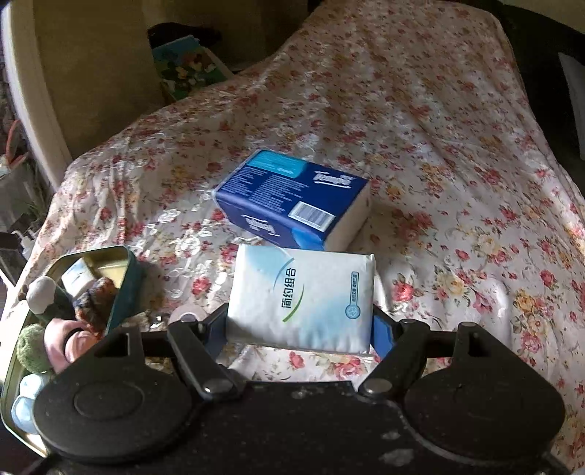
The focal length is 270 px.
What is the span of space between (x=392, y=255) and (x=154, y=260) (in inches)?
11.64

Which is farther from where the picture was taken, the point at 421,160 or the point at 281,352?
the point at 421,160

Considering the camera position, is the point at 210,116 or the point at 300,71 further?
the point at 300,71

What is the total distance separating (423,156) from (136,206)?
0.464 m

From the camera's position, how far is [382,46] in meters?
0.613

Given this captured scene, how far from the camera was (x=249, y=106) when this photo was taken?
1.689 feet

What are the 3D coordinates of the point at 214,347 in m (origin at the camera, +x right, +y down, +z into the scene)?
(-0.035, 0.043, 0.102)

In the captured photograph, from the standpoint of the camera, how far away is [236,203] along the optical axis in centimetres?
29.1

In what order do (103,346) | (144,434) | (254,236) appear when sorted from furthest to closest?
(254,236)
(103,346)
(144,434)

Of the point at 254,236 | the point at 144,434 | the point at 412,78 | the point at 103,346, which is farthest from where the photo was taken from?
the point at 412,78

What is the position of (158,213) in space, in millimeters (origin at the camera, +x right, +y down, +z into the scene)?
(-221, -44, 387)

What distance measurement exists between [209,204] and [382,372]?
1.189 ft

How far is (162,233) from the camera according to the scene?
1.171 feet

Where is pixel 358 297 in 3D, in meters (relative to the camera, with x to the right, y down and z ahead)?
(0.025, 0.024, 0.114)

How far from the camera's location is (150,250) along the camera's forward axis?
1.117ft

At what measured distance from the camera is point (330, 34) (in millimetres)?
651

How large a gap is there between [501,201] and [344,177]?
23.9cm

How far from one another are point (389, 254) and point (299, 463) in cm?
25.9

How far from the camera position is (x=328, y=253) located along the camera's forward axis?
0.124 m

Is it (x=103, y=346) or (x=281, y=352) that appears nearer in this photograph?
(x=103, y=346)

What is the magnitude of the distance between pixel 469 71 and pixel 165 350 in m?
0.827

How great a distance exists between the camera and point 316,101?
1.736 ft

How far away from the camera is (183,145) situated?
0.418 metres
